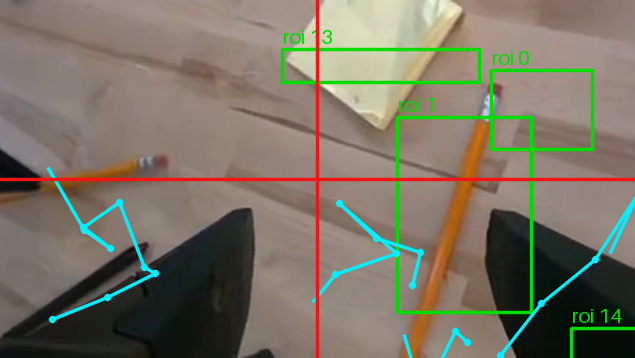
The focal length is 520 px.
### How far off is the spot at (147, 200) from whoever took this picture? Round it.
34 centimeters

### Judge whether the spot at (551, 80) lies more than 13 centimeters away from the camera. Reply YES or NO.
YES

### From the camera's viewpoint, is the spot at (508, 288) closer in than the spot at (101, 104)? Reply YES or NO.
YES

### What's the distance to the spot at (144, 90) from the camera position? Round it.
36 centimeters

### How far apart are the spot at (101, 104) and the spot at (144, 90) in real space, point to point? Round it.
4 centimeters

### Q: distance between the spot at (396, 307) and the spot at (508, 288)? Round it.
18 centimeters

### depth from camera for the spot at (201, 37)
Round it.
34 centimeters

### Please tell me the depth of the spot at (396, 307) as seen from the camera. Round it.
27 centimeters

